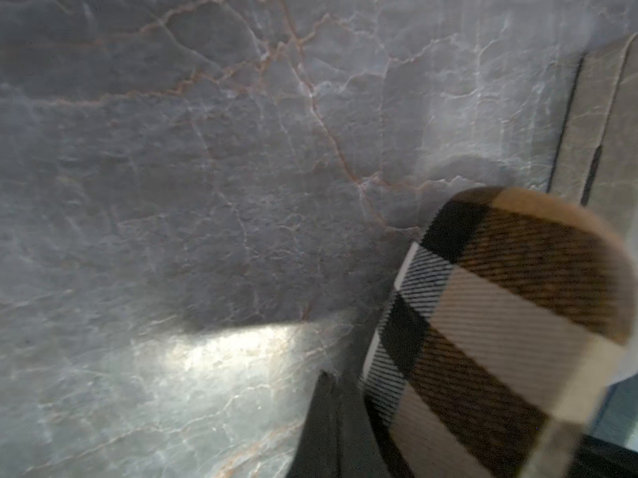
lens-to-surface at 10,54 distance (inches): 3
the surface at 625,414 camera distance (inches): 7
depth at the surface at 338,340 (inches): 5
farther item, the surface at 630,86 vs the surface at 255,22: surface at 630,86
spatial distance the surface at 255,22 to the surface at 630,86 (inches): 6
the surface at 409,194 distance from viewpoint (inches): 4
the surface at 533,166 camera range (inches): 5
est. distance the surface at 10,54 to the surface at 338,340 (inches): 5
